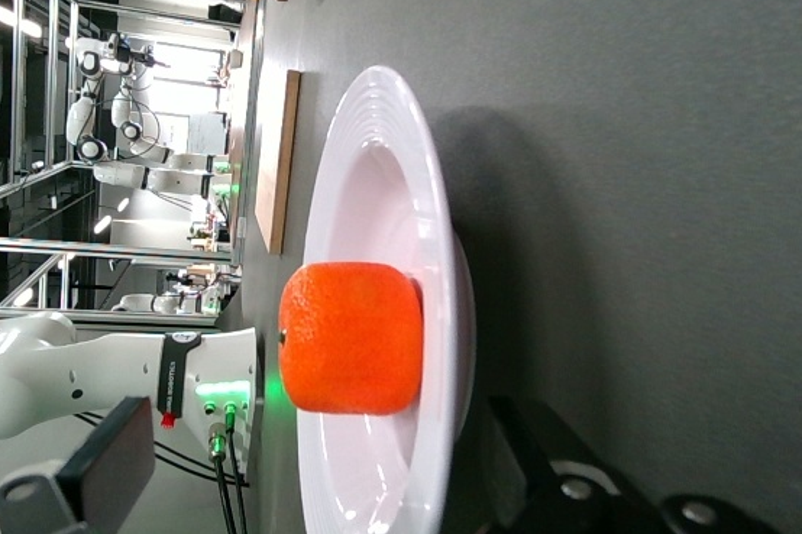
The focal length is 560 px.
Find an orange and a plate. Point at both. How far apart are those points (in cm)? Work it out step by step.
Orange: pixel (349, 323), depth ≈ 21.6 cm
Plate: pixel (372, 469), depth ≈ 24.5 cm
Offset in the image plane ≈ 7.1 cm
Depth offset = 24.5 − 21.6 = 2.9 cm
Total distance = √(offset in the image plane² + depth offset²) = √(7.1² + 2.9²) = 7.7 cm
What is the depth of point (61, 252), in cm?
203.4
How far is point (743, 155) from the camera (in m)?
0.104
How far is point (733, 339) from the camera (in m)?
0.103
